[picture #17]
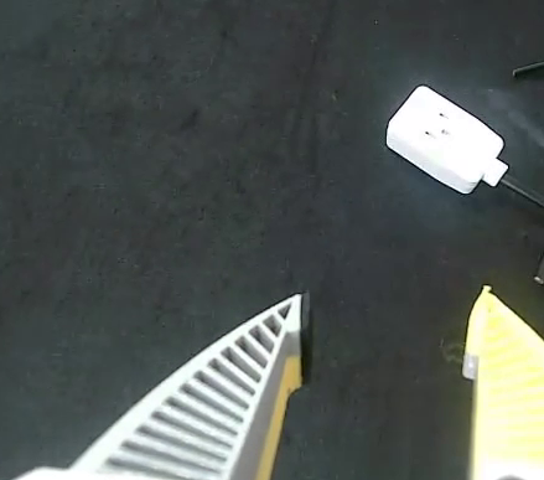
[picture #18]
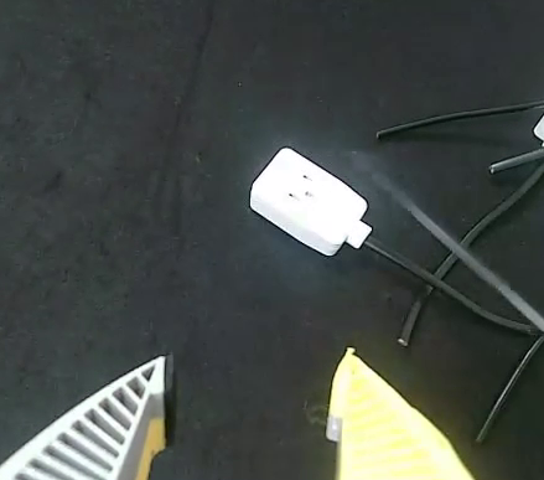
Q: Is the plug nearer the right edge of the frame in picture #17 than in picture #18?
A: Yes
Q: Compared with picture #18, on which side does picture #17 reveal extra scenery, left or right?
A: Left
